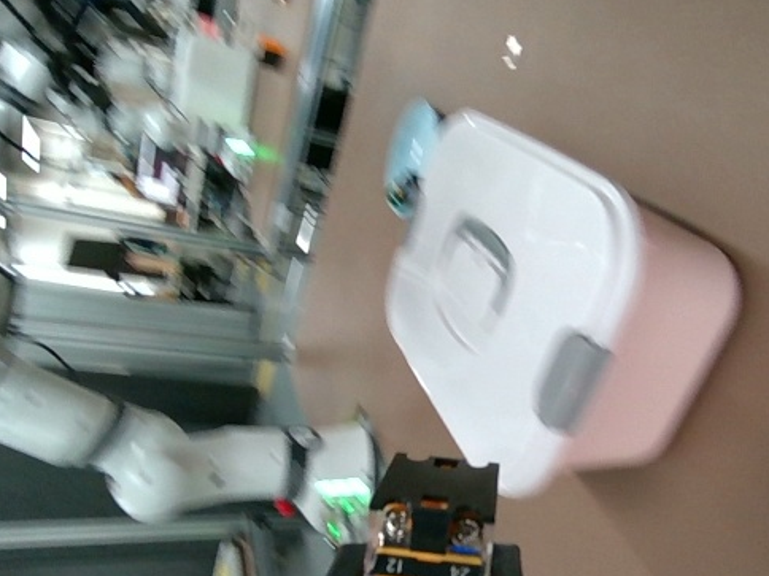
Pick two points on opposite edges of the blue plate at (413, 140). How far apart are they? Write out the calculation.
Real size ≈ 17.8 cm
Edges: (392, 208), (426, 102)
Size in the image = √((426 - 392)² + (208 - 102)²) = 111 px
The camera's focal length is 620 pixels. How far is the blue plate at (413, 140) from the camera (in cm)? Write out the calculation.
Distance from the camera = focal length × real size / size in the image = 620 × 17.8 / 111 = 99.4 cm
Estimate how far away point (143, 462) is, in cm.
81.1
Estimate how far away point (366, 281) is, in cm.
118.6
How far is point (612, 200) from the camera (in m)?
0.372
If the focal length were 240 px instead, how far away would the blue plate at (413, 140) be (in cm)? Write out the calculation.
Distance from the camera = focal length × real size / size in the image = 240 × 17.8 / 111 = 38.5 cm
